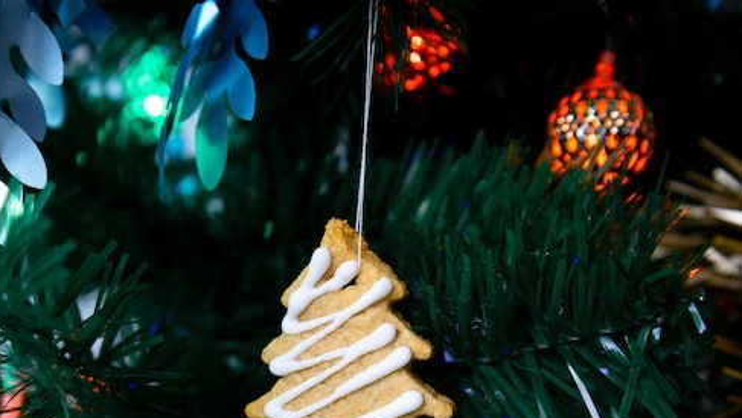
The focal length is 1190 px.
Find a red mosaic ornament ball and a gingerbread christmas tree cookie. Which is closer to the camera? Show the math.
Red mosaic ornament ball: at (601, 127), depth ≈ 40.7 cm
Gingerbread christmas tree cookie: at (349, 388), depth ≈ 35.4 cm
Comparison: 35.4 < 40.7
Answer: gingerbread christmas tree cookie
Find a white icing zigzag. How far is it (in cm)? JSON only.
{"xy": [343, 391], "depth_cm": 35.5}
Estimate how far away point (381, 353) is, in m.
0.350
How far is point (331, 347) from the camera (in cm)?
35.8
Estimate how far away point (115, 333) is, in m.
0.345
